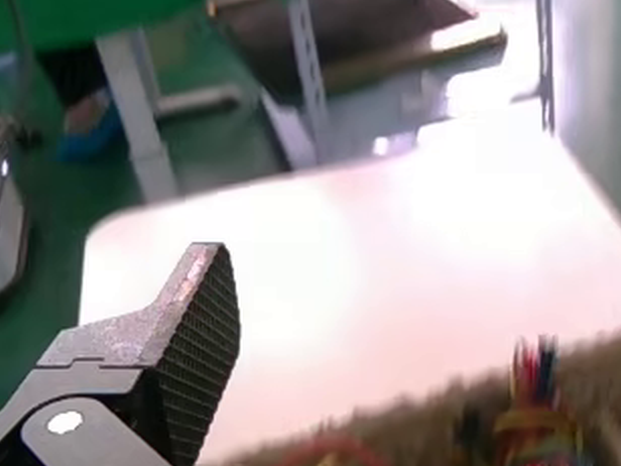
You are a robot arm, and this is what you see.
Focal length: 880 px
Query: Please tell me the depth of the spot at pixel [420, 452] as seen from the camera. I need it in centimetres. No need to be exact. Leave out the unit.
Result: 43
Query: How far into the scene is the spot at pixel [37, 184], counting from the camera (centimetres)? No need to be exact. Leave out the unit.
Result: 256
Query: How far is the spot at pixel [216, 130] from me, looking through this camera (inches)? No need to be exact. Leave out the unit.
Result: 104
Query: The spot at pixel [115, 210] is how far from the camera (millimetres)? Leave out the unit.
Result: 2380
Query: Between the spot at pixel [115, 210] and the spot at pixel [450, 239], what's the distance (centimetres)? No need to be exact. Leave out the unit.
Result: 155
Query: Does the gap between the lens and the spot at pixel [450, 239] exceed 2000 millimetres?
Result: no
